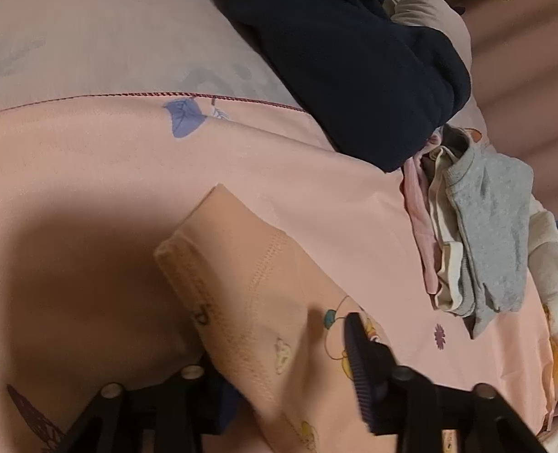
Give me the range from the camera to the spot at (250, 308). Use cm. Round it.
About 10 centimeters from the camera.
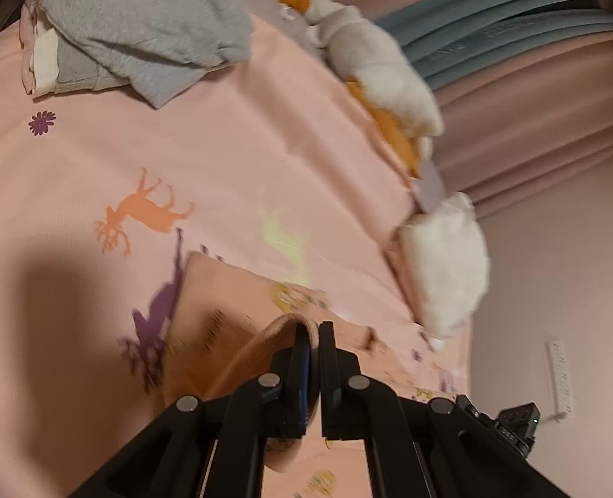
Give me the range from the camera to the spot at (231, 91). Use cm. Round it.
About 29 centimeters from the camera.
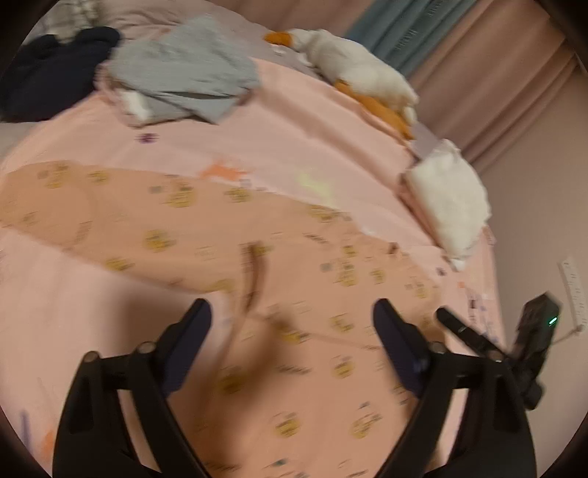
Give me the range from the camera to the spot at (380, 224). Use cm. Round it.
About 39 centimeters from the camera.
